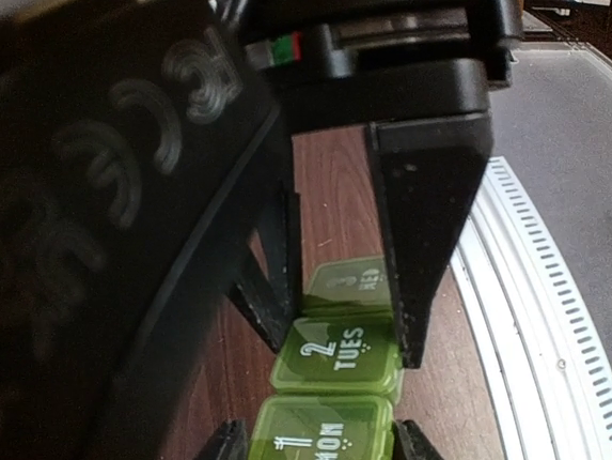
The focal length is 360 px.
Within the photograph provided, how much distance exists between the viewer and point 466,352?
292mm

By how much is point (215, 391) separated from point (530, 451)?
0.977ft

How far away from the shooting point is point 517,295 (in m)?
0.310

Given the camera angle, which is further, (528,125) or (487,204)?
(528,125)

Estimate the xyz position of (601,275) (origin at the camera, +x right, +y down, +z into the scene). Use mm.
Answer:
(318, 44, 294)

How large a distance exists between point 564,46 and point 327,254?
2.450 feet

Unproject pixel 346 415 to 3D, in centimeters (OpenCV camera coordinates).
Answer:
(1.0, 4.8, 8.4)

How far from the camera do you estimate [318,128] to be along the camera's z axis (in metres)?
0.066

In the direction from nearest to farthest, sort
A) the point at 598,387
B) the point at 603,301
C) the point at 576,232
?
the point at 598,387, the point at 603,301, the point at 576,232

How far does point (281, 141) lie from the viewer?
0.222 feet

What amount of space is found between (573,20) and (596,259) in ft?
3.042

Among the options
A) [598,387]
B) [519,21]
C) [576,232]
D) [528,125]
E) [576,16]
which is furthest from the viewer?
[576,16]

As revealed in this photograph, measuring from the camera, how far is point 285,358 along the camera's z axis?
0.106 meters

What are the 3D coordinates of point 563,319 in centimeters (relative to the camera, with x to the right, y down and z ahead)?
(25.1, 8.4, 28.1)

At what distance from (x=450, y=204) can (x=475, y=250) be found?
0.326 m

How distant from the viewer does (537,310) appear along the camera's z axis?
0.294m

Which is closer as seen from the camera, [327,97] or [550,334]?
[327,97]

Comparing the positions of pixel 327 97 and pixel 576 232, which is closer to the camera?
pixel 327 97

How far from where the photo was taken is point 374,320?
0.106 meters

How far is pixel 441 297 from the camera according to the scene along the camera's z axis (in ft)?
1.091

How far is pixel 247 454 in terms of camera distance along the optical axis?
0.232 feet

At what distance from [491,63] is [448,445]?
0.293 m

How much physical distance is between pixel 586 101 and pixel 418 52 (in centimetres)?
65.6
